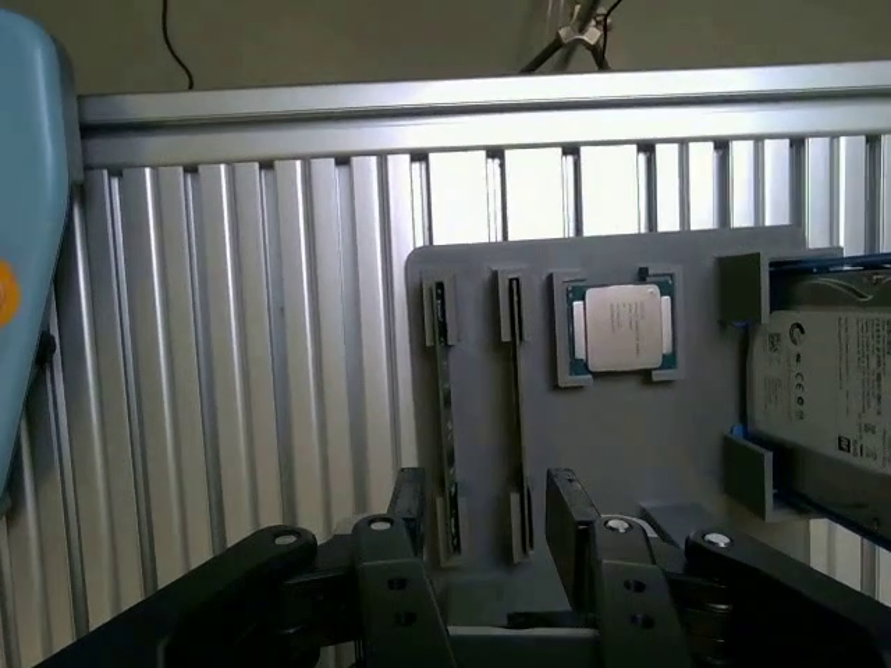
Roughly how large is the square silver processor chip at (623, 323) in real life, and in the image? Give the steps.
Real size ≈ 4.2 cm
Opposite edges: (621, 285), (626, 370)
Size in pixels = √((626 - 621)² + (370 - 285)²) = 85 px
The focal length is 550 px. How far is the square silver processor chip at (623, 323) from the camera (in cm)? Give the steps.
Distance = focal length × real size / size in pixels = 550 × 4.2 / 85 = 27.2 cm
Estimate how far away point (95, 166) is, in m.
0.29
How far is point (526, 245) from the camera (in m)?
0.28
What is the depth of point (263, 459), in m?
0.30
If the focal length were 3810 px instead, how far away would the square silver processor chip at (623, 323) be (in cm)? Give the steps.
Distance = focal length × real size / size in pixels = 3810 × 4.2 / 85 = 188.3 cm
